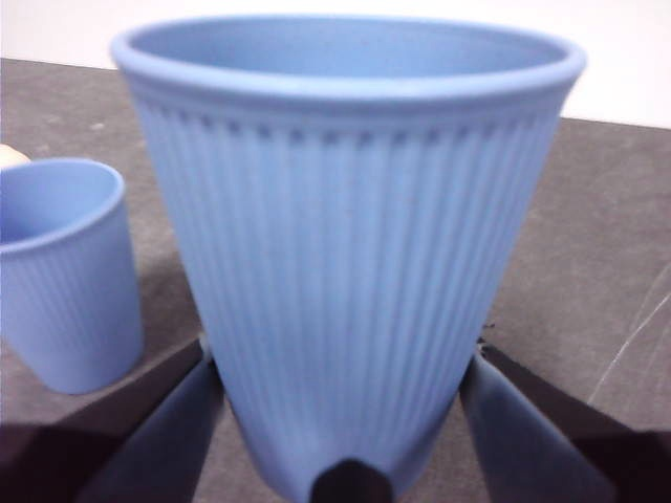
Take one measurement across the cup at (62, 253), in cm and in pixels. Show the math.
Real span ~ 12.4 cm
Edge pixels: (52, 159), (79, 393)
Span in the image = sqrt((79 - 52)**2 + (393 - 159)**2) = 236 px
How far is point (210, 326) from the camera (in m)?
0.088
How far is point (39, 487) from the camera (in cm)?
5.7
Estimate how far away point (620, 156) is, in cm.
50.8
